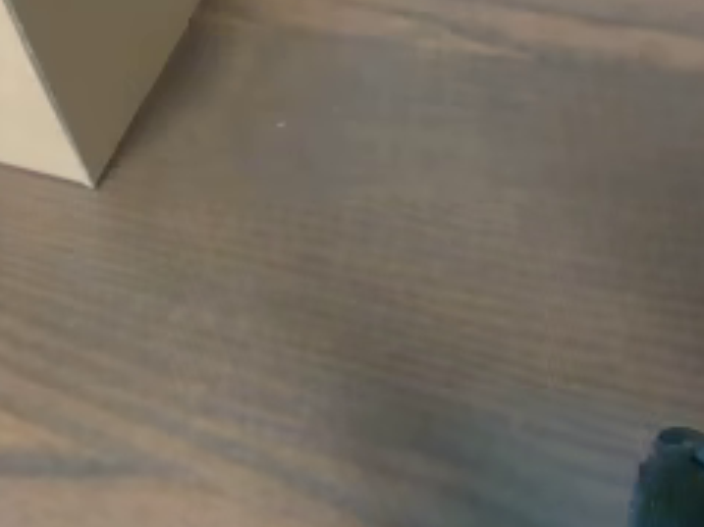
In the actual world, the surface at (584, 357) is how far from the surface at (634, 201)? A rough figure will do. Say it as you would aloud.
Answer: six centimetres
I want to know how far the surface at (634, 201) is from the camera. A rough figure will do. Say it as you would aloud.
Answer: thirty-two centimetres
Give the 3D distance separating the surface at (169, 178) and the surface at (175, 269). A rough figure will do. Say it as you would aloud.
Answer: four centimetres
